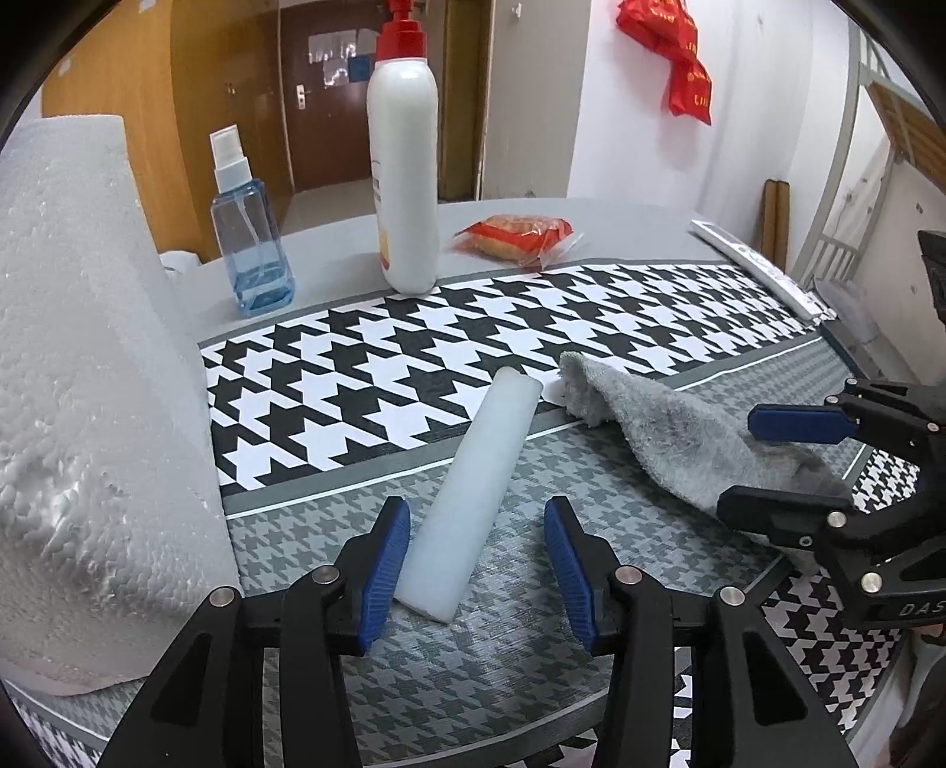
If two balls were rolled at equal speed straight from the camera, one to the blue spray bottle located at (244,225) and one to the white translucent foam bar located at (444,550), which object would be hit first, the white translucent foam bar or the blue spray bottle located at (244,225)?
the white translucent foam bar
If the photo were rotated a quarter turn clockwise, would the blue spray bottle located at (244,225) end up nearer the top or bottom?
top
If the white translucent foam bar were pulled directly toward the blue spray bottle located at (244,225), would it move to the right or left in the image?
left
Would the blue spray bottle located at (244,225) take up more of the picture if it were relocated to the white translucent foam bar's position?
yes
